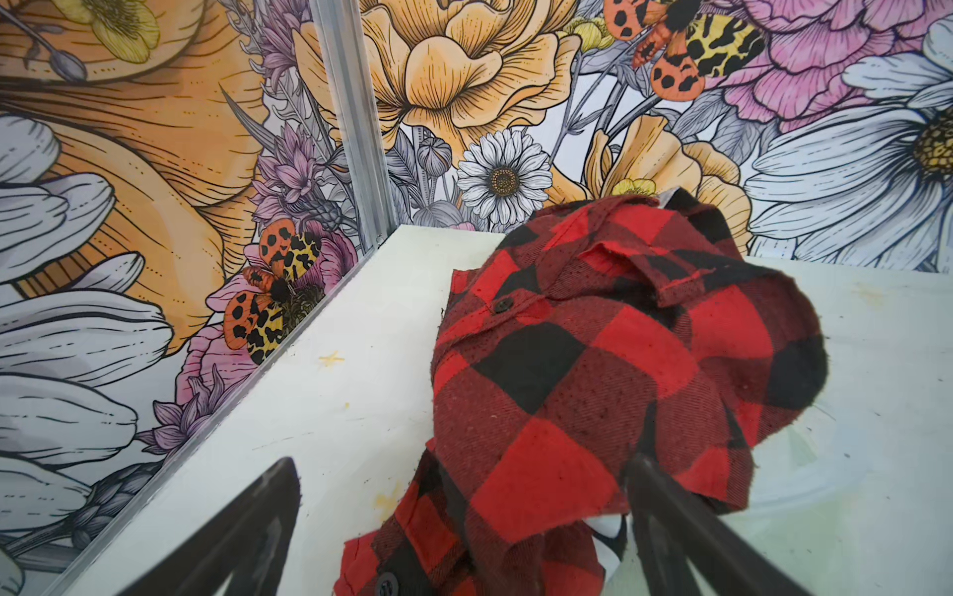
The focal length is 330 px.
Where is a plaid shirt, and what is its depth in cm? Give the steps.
Location: (567, 361)
Edges: (433, 362), (748, 488)
Size in pixels = sqrt((748 - 433)^2 + (488 - 362)^2) = 339 px
True size ≈ 16.2 cm
Distance = focal length * true size / size in pixels = 330 * 16.2 / 339 = 15.8 cm
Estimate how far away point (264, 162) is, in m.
0.334
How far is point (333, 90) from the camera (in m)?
0.413
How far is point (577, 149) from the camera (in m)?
0.409
